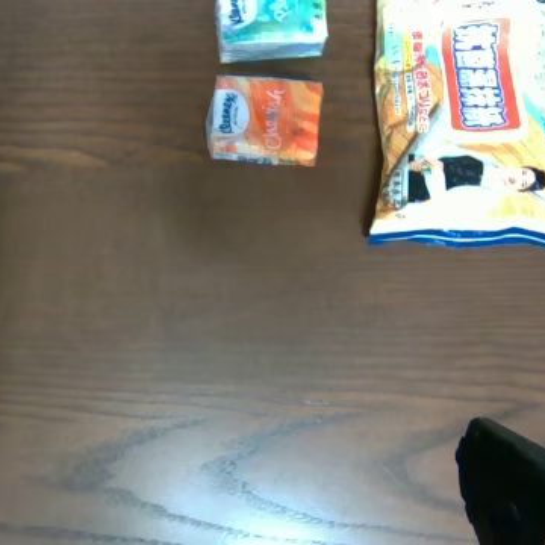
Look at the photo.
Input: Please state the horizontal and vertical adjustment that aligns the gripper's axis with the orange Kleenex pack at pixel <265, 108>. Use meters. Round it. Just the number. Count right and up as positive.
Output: 0.03, 0.03
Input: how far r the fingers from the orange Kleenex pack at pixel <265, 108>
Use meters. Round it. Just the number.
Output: 0.27
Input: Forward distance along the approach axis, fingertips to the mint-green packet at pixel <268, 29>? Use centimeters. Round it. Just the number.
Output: 30
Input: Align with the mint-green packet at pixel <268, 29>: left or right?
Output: right
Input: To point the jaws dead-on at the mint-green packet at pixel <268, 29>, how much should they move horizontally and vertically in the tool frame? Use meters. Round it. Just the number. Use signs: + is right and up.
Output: 0.03, 0.07
